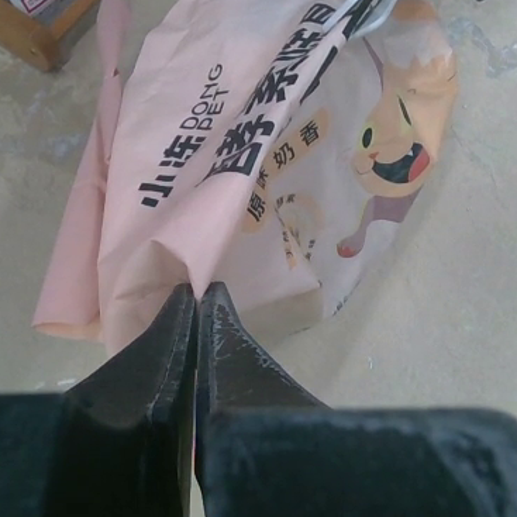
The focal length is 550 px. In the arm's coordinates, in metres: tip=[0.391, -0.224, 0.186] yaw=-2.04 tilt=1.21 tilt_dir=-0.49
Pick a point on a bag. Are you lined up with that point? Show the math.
Bag: pixel (266, 124)
Where the gripper would land, going straight down: (200, 295)
Gap right in the picture ≈ 0.018 m
Gap up in the picture ≈ 0.047 m
Picture right, in the arm's axes = (cos(yaw), sin(yaw)) = (cos(-2.04), sin(-2.04)) = (-0.452, -0.892)
Picture up, in the arm's axes = (-sin(yaw), cos(yaw)) = (0.892, -0.452)
Move = gap right × picture right + gap up × picture up = 0.018 × (-0.452, -0.892) + 0.047 × (0.892, -0.452) = (0.034, -0.037) m
Target = tip + move = (0.391, -0.224) + (0.034, -0.037) = (0.425, -0.261) m
Length of the move = √(0.034² + (-0.037)²) = 0.050 m
Lined up (within 0.02 m)? 0.050 ≥ 0.02, so no
